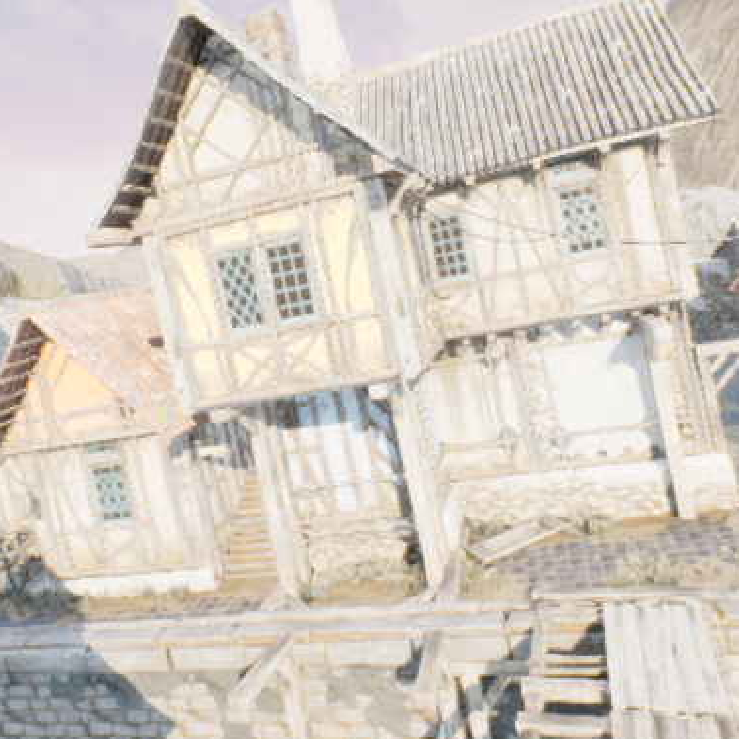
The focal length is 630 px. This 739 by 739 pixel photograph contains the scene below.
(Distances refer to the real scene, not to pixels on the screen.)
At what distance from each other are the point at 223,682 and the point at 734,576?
8.36m

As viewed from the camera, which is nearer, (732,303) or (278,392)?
(278,392)

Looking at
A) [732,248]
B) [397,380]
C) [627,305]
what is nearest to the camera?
[397,380]

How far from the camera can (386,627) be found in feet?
34.6

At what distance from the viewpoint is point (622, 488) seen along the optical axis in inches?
501

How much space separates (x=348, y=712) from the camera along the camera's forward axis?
11.0 meters

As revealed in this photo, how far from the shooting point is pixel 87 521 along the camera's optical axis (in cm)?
1387

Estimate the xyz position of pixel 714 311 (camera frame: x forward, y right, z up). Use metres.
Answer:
(26.13, 13.93, 2.54)

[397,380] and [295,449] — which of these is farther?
[295,449]

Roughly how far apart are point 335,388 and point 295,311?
1342mm

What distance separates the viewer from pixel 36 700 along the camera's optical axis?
12.5m

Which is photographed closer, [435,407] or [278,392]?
[278,392]

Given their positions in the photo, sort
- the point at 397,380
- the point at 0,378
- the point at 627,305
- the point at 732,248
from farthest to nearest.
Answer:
the point at 732,248
the point at 0,378
the point at 627,305
the point at 397,380

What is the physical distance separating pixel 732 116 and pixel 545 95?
192 feet

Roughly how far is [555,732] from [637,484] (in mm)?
5938

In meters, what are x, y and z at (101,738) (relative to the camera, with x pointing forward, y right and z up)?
(12.31, -4.93, -6.58)

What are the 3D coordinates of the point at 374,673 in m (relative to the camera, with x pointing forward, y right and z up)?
(10.72, 0.04, -4.67)

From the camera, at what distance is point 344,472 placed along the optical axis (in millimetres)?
12483

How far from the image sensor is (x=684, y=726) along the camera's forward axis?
24.6 feet

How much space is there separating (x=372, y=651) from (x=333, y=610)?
0.97 metres

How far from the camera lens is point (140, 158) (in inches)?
359

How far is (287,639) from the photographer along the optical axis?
35.4ft

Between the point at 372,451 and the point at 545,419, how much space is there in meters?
3.57
